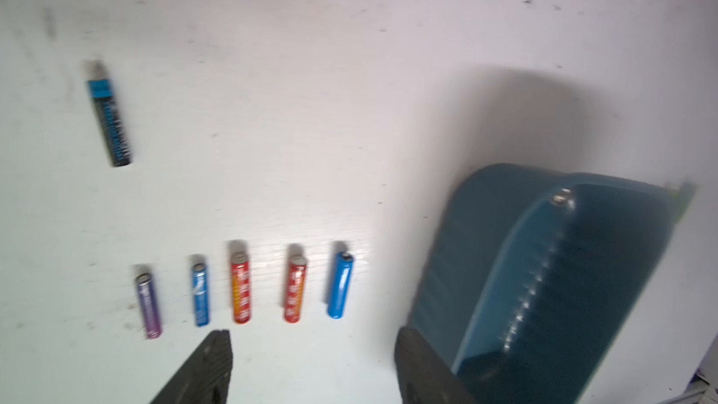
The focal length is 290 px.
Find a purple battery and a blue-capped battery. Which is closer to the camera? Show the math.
Purple battery: pixel (146, 294), depth: about 18.3 cm
Blue-capped battery: pixel (339, 285), depth: about 21.6 cm
Depths: 18.3 < 21.6
Closer: purple battery
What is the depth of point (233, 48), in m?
0.160
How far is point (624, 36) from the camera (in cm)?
22.7
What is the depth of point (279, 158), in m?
0.186
